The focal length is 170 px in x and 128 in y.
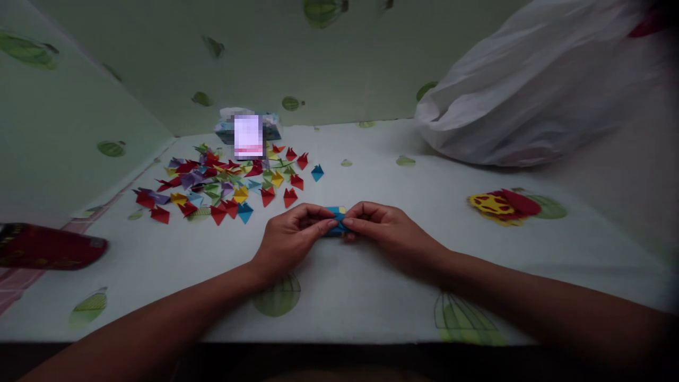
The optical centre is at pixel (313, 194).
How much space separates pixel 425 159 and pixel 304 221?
34.9cm

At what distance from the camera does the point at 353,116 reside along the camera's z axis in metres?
0.547

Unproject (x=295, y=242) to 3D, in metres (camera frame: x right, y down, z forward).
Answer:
(-0.020, 0.072, 0.187)

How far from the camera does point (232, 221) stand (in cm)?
30.6

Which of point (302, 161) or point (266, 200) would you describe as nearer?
point (266, 200)

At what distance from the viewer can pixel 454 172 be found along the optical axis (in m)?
0.347

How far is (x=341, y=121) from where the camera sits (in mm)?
545

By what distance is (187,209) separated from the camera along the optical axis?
326mm

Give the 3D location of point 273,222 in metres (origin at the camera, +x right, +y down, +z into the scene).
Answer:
(-0.049, 0.044, 0.198)

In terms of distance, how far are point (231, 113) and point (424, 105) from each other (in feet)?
1.582

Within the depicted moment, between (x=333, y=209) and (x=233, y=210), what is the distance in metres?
0.192

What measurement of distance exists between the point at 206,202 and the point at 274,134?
0.307 meters

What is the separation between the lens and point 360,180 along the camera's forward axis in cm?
35.4

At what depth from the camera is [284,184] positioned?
35.9 centimetres

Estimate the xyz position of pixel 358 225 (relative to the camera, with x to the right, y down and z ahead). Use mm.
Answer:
(56, 51, 205)

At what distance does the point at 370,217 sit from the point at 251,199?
23.7 cm

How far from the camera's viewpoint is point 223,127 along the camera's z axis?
454mm

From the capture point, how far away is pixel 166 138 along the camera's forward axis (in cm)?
55.1

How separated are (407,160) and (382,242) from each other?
0.302 m
